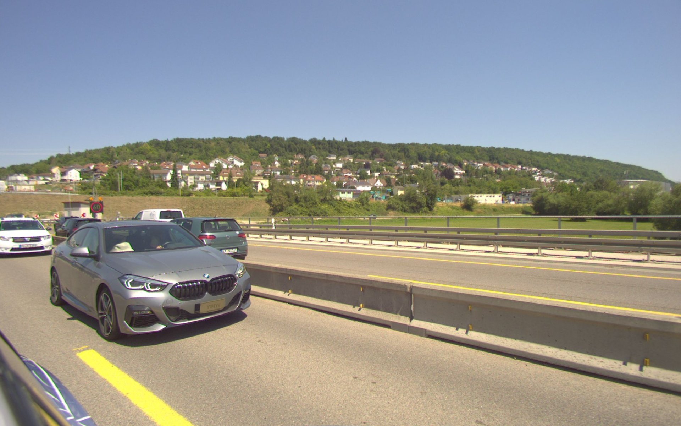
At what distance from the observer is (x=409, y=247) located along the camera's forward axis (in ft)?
48.0

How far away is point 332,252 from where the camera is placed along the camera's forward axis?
14.2 metres

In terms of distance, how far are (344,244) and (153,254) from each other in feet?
37.6

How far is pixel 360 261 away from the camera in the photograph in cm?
1137

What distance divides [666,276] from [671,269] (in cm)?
111

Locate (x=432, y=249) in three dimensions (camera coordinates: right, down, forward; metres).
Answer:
(3.74, 1.42, 13.66)

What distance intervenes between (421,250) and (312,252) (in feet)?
14.1

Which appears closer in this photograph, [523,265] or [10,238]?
[523,265]

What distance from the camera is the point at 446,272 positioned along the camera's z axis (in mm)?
8868

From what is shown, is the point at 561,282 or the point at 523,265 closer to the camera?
the point at 561,282

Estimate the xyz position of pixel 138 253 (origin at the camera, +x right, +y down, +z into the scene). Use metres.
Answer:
(-3.01, 0.62, 5.40)

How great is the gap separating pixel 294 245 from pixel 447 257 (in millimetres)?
8067

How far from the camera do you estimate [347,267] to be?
32.6 ft

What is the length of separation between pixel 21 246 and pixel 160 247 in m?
12.9

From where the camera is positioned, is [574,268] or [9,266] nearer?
[574,268]

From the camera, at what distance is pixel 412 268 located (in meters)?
9.64

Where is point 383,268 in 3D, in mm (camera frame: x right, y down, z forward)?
(1302, 1505, 9573)

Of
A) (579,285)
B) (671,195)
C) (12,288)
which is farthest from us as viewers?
(671,195)

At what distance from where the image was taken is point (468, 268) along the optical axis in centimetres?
948

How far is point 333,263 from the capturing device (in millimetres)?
10772

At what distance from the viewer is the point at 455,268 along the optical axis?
9.46 meters

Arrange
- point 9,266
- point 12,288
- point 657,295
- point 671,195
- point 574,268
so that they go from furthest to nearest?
1. point 671,195
2. point 9,266
3. point 574,268
4. point 12,288
5. point 657,295

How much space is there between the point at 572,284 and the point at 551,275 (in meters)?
0.95
